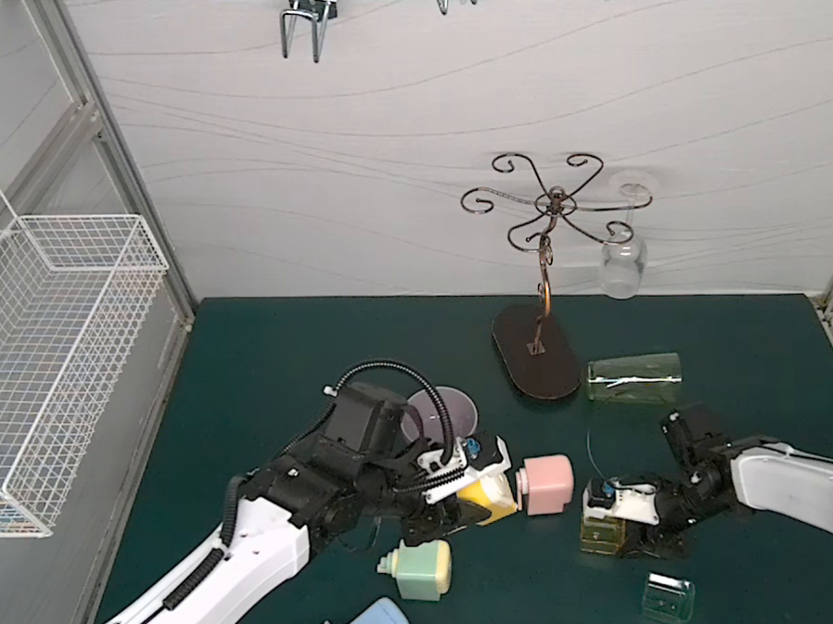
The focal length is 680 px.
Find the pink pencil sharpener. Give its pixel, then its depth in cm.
(547, 483), 91.4 cm
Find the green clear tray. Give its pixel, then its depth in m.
(667, 598), 0.891 m
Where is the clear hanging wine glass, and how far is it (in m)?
(620, 258), 0.998 m
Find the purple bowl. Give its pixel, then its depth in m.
(420, 410), 1.014 m
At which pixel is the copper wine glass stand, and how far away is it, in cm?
(537, 354), 114.8 cm
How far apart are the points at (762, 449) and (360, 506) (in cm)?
40.7
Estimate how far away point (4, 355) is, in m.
0.74
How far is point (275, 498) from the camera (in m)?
0.57
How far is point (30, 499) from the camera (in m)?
0.58
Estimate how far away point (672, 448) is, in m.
0.83
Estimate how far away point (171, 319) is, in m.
1.24
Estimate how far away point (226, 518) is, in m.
0.52
